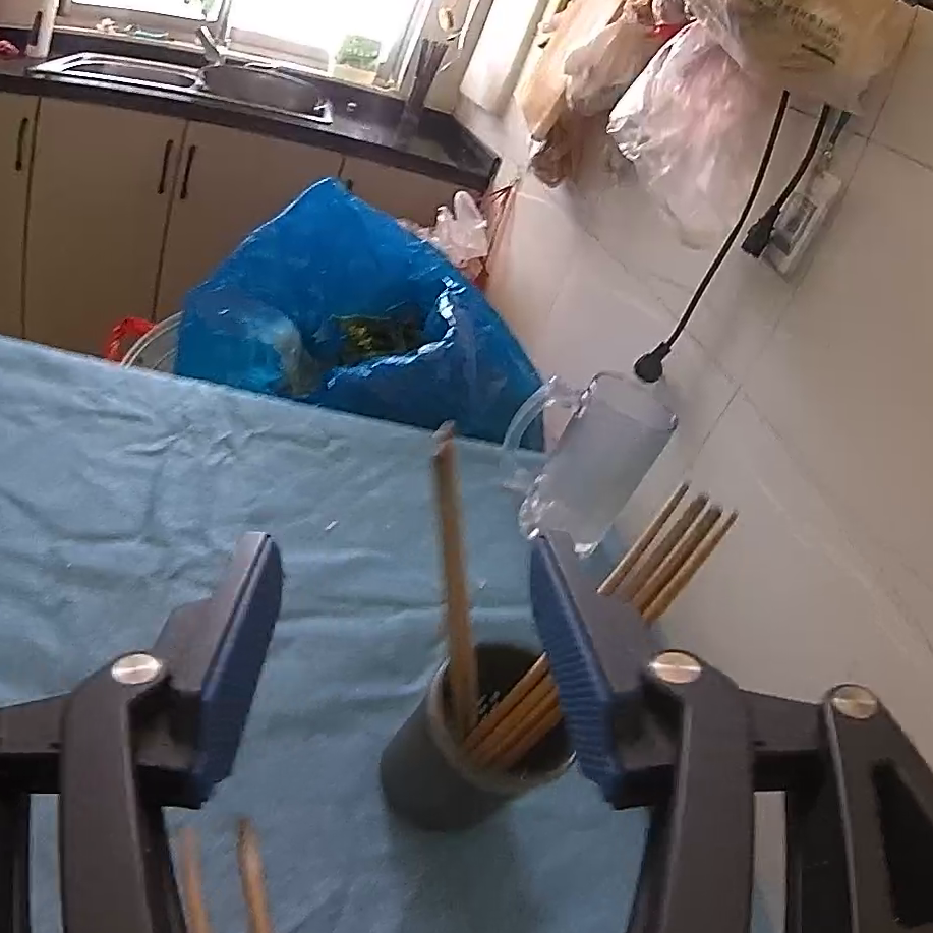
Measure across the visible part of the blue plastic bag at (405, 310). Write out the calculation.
Real size ≈ 39.2 cm
Opposite edges: (214, 269), (512, 333)
Size in pixels = √((512 - 214)² + (333 - 269)²) = 305 px
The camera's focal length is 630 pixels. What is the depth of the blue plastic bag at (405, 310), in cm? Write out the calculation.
Distance from the camera = focal length · real size / size in pixels = 630 · 39.2 / 305 = 81.0 cm
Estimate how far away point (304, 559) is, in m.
0.43
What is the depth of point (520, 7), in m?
1.33
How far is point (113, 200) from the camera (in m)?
1.30
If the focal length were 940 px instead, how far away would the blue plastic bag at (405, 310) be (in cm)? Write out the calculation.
Distance from the camera = focal length · real size / size in pixels = 940 · 39.2 / 305 = 120.8 cm
